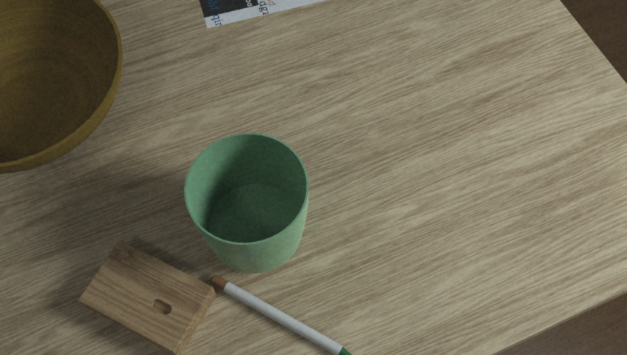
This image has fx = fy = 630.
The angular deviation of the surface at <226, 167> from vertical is 4°.
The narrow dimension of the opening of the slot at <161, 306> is 0.008 meters.
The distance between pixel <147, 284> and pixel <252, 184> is 0.114 meters.
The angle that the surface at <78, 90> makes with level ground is 10°.
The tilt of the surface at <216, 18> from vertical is 90°.
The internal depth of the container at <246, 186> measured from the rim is 0.071 meters.
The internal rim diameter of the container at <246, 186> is 0.083 meters.
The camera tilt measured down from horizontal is 64°.
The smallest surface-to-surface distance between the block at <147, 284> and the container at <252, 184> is 0.021 meters.
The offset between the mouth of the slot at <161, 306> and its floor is 0.005 meters.
